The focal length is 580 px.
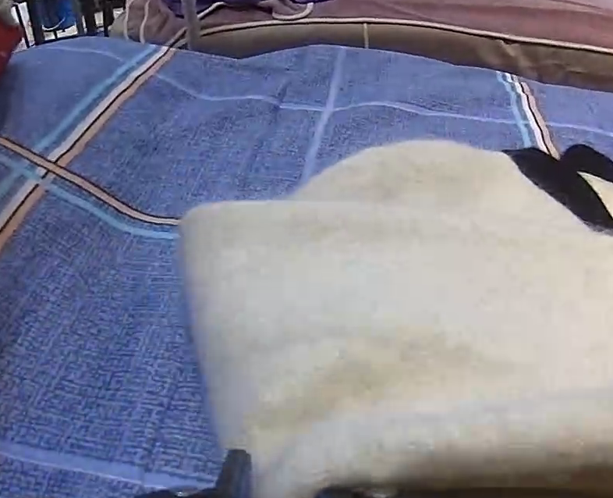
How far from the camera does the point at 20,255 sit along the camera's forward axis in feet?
0.821

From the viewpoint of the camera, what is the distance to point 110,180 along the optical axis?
1.024 ft

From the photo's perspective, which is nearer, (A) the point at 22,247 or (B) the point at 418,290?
(B) the point at 418,290

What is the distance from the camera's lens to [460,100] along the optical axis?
0.417 metres

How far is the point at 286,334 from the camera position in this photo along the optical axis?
6.35 inches

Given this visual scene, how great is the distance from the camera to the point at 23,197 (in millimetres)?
273

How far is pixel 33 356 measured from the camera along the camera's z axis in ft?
0.712

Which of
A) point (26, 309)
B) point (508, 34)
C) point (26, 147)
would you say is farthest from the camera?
point (508, 34)

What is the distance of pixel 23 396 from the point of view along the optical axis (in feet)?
0.659

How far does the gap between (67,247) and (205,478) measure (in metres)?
0.146

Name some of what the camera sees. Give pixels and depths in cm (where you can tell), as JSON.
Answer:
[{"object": "brown mattress", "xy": [545, 29], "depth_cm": 79.5}, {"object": "cream fuzzy garment", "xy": [506, 325]}]

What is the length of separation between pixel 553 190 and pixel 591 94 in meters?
0.224

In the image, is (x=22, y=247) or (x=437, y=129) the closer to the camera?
(x=22, y=247)

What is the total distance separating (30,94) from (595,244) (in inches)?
13.02

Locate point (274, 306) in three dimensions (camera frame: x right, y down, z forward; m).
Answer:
(-0.010, 0.017, 0.172)

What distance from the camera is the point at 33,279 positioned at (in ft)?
0.805

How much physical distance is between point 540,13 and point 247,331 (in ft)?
2.800

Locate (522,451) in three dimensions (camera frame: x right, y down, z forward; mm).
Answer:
(50, 45, 120)
